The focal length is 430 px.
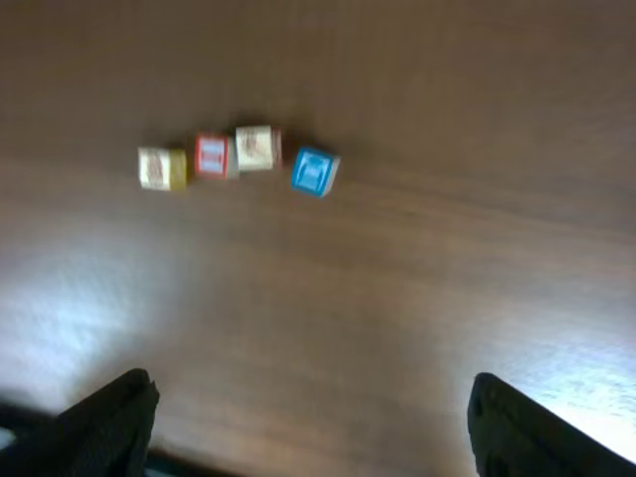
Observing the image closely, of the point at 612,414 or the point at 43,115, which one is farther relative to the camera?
the point at 43,115

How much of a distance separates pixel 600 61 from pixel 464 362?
264mm

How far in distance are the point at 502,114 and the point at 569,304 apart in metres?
0.17

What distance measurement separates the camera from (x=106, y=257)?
1.462 ft

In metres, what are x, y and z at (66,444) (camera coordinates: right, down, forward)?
(-0.037, 0.031, 0.063)

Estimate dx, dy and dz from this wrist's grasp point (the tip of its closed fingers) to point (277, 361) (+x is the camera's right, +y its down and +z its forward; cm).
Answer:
(-3.8, 8.7, 33.1)

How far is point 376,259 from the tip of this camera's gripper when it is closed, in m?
0.30

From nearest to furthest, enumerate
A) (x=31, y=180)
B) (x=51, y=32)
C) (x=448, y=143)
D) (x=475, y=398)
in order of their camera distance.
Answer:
(x=475, y=398) < (x=448, y=143) < (x=51, y=32) < (x=31, y=180)

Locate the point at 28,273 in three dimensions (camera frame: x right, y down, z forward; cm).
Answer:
(-32.5, 3.9, 47.2)

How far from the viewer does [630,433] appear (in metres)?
0.37

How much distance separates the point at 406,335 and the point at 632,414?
196 millimetres

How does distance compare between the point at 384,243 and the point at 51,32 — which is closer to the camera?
the point at 384,243

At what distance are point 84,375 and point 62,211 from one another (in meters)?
0.19

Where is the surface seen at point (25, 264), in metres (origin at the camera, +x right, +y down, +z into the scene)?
(-0.327, 0.029, 0.470)

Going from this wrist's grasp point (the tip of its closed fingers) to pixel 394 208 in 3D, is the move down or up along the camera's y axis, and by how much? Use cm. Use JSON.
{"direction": "up", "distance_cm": 6.0}

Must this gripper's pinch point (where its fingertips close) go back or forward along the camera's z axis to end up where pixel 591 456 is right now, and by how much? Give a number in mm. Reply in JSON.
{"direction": "back", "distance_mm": 34}

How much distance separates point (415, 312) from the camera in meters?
0.39

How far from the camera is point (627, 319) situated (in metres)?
0.35

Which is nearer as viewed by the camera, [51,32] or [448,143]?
[448,143]

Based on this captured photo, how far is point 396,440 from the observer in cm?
41.4

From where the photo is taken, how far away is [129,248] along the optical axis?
0.44 metres

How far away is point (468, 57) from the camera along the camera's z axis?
0.34 metres

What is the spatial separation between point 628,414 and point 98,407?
434mm

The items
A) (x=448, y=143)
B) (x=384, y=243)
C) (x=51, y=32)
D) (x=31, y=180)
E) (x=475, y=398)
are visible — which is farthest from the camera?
(x=31, y=180)

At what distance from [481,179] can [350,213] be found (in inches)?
4.42

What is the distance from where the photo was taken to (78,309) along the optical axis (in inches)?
18.37

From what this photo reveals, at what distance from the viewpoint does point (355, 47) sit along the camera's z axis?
35.5 centimetres
